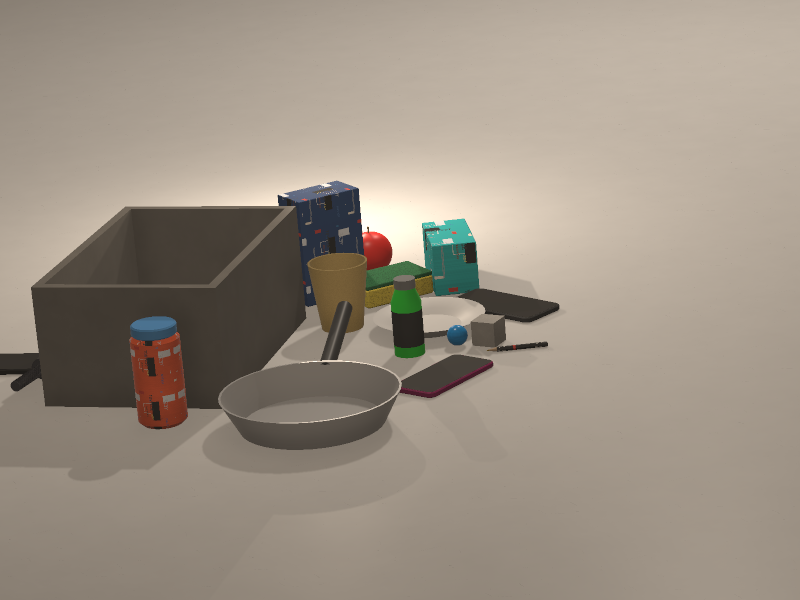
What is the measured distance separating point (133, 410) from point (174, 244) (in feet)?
1.307

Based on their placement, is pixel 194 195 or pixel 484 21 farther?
pixel 484 21

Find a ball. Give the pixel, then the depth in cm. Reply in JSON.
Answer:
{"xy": [457, 335], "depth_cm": 409.0}

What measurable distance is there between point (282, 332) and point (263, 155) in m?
1.061

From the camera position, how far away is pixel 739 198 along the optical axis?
4695 mm

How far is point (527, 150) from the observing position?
16.653ft

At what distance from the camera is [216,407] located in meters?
3.933

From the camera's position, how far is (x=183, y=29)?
6230 millimetres

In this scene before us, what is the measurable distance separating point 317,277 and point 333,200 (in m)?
0.180

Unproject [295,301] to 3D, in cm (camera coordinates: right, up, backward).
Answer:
(-15.0, -0.2, -422.6)

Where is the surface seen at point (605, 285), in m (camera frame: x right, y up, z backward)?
(0.301, 0.021, -4.317)

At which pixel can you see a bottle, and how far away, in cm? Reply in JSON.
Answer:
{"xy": [407, 318], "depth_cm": 405.4}

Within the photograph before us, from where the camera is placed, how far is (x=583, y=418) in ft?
12.435

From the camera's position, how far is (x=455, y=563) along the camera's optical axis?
3369 mm

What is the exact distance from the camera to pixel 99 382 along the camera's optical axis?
13.009ft

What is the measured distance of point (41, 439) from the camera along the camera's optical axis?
3873 millimetres

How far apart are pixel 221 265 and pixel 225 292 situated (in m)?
0.354

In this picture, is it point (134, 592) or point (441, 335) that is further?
point (441, 335)

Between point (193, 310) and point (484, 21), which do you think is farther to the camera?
point (484, 21)
